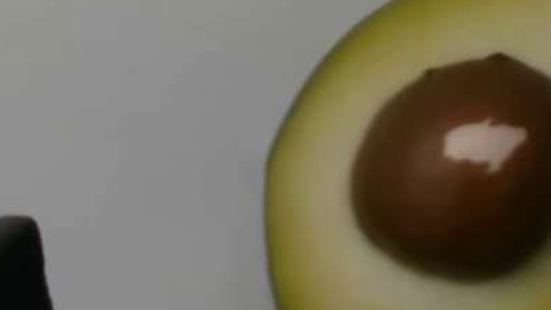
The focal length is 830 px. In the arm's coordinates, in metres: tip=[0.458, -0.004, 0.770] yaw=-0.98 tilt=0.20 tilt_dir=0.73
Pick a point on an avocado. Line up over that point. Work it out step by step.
Avocado: pixel (492, 160)
Going straight down, the gripper lands at: (365, 205)
Offset right in the picture ≈ 0.020 m
Offset up in the picture ≈ 0.010 m
Picture right, in the arm's axes = (cos(yaw), sin(yaw)) = (cos(-0.98), sin(-0.98)) = (0.557, -0.830)
Picture up, in the arm's axes = (-sin(yaw), cos(yaw)) = (0.830, 0.557)
Move = offset right * picture right + offset up * picture up = 0.020 * (0.557, -0.830) + 0.010 * (0.830, 0.557) = (0.019, -0.011) m
Target = tip + move = (0.458, -0.004) + (0.019, -0.011) = (0.477, -0.015) m
Distance to move = sqrt(0.019^2 + (-0.011)^2) = 0.022 m
Lined up already (within 0.02 m)? 0.022 >= 0.02, so no
